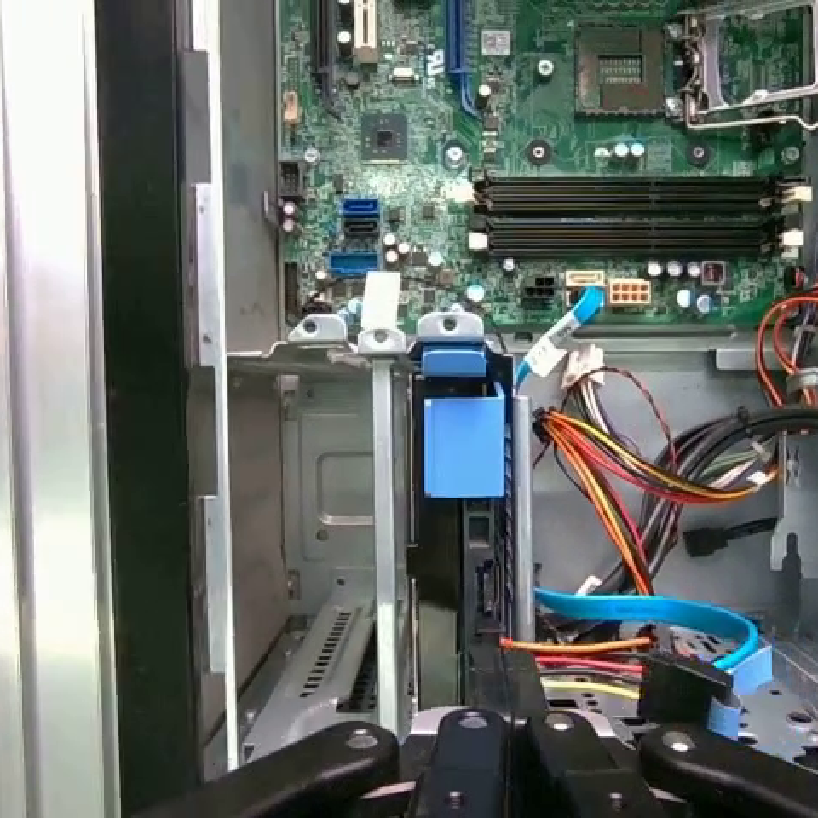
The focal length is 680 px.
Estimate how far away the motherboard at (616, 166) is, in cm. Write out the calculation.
Real size ≈ 24.2 cm
Edges: (280, 166), (800, 166)
Size in the image = 800 - 280 = 520 px
Distance = focal length × real size / size in the image = 680 × 24.2 / 520 = 31.6 cm
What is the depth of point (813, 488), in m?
0.278
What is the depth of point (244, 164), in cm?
26.6
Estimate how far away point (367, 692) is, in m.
0.231
